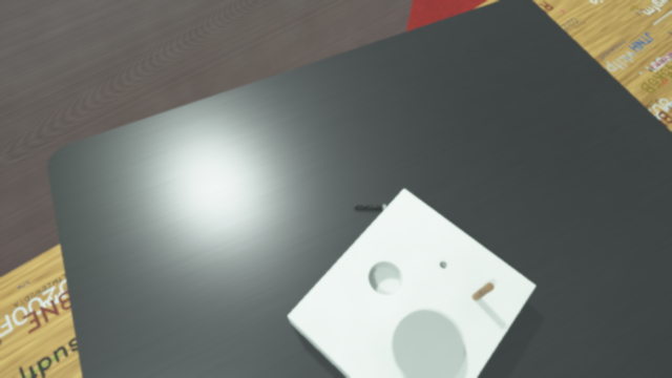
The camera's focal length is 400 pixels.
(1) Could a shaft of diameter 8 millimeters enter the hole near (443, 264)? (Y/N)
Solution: N
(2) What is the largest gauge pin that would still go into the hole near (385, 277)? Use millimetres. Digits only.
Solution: 23
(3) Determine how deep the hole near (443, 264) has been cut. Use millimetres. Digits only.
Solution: 8
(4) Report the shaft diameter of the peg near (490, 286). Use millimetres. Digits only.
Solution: 5
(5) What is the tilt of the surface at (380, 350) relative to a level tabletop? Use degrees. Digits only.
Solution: 0
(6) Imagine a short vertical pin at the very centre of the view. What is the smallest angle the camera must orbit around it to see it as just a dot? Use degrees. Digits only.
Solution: 28
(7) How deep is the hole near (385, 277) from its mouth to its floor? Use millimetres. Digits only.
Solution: 14
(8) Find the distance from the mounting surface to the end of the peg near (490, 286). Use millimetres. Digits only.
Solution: 27
